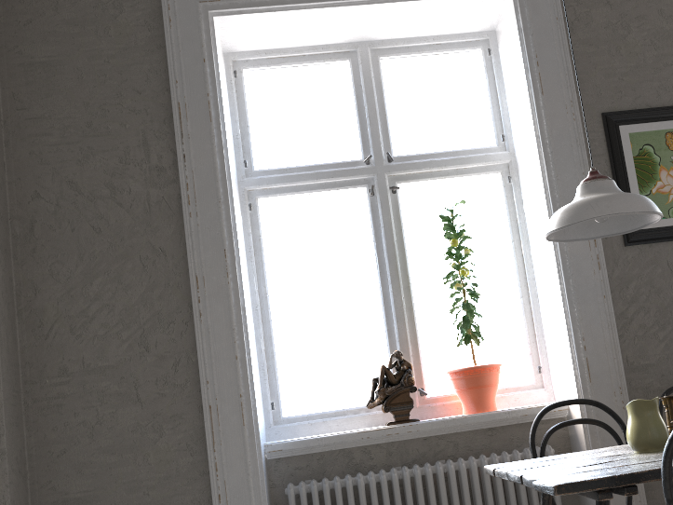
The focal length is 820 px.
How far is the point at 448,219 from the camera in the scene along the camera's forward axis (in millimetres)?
3823

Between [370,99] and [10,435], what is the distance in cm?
217

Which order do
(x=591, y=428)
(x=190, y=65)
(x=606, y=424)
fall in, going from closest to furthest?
(x=606, y=424), (x=591, y=428), (x=190, y=65)

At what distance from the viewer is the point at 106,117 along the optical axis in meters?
3.62

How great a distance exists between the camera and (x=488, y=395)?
11.8ft

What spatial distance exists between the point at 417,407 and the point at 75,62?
212 centimetres

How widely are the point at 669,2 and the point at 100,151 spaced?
2.65m

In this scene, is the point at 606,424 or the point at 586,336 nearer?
the point at 606,424

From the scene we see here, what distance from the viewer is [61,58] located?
3.67m

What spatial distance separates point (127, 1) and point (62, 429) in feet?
6.03

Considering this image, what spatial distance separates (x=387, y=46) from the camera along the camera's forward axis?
411 cm

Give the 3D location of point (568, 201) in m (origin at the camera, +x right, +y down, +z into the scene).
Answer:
(1.02, -0.22, 3.56)

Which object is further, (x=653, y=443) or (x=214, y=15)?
(x=214, y=15)

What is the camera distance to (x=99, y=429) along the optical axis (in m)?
3.37

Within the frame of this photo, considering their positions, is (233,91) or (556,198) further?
(233,91)

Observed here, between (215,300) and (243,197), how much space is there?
679mm

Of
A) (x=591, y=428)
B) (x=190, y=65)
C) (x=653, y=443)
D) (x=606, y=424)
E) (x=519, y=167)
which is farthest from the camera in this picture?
(x=519, y=167)

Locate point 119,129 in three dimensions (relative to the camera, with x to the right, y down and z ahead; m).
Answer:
(-0.91, -0.51, 3.62)

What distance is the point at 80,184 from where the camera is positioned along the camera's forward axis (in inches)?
140

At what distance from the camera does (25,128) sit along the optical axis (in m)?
3.61

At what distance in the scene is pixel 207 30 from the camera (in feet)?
12.1

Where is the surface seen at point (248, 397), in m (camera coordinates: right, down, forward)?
(-0.36, 0.59, 3.38)

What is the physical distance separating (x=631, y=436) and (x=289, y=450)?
153 cm
